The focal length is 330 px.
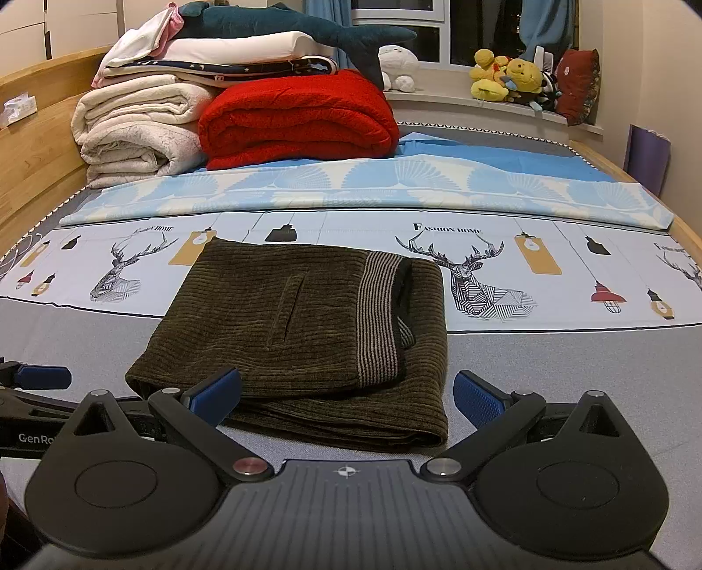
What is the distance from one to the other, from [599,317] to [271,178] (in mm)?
764

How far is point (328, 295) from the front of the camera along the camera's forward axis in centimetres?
33.9

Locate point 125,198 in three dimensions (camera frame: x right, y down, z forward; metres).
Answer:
(-0.687, -0.300, 0.811)

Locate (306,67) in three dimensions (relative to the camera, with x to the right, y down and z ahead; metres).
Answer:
(-0.118, -0.663, 0.781)

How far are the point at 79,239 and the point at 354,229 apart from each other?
72.8 cm

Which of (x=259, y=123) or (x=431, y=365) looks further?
(x=259, y=123)

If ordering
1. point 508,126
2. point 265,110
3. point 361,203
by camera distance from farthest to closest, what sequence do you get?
point 508,126, point 265,110, point 361,203

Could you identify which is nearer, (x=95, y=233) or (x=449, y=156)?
(x=95, y=233)

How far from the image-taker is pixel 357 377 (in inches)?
10.48

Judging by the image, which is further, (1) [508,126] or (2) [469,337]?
(1) [508,126]

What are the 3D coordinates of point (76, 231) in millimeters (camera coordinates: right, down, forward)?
(-784, -186, 691)

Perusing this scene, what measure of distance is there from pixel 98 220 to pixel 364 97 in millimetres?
817

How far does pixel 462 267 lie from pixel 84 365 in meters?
0.57

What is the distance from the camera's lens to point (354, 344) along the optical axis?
0.29m

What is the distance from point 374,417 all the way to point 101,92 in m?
1.29

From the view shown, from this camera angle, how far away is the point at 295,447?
0.875 feet

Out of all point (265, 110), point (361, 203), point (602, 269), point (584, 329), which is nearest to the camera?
point (584, 329)

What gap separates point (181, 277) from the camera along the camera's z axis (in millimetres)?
487

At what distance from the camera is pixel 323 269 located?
14.54 inches

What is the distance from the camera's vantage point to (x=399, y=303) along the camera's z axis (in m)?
0.34

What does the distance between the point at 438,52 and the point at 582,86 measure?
1.09m

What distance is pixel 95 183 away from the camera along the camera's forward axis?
91.9 cm

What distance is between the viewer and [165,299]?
0.44m
